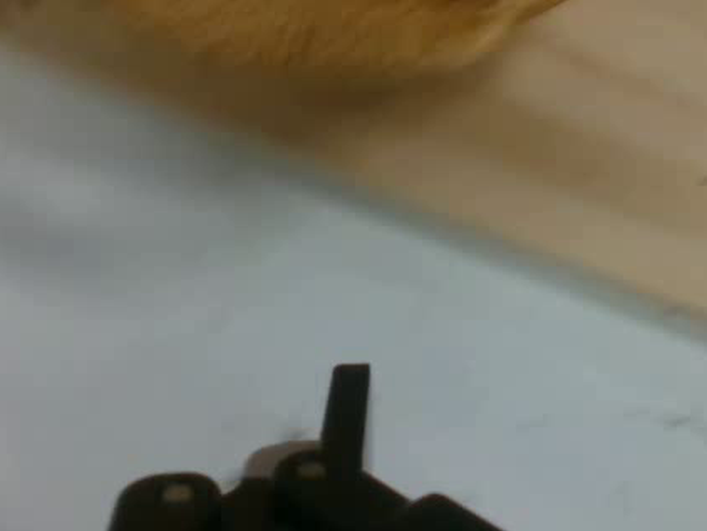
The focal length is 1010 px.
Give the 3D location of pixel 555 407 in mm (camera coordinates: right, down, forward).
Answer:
(67, 47, 334)

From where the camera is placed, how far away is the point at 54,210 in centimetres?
34.4

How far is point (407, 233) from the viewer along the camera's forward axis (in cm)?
34.2

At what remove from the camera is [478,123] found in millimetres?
347

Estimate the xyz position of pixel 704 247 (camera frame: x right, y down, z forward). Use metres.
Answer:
(0.120, -0.006, 0.341)

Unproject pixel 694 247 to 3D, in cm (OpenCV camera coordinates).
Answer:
(11.7, -0.6, 34.1)

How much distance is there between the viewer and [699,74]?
35.0 centimetres

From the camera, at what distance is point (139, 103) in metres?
0.35

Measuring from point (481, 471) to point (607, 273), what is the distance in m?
0.08

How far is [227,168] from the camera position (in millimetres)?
346

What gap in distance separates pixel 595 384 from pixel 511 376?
28mm

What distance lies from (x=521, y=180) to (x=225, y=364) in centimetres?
11.7

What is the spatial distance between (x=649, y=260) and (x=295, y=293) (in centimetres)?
12.0

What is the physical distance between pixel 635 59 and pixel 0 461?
0.818ft

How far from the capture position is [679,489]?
33.0 centimetres

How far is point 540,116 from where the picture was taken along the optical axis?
348 millimetres

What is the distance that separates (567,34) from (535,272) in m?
0.09

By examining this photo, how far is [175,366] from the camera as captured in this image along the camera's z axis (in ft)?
1.10
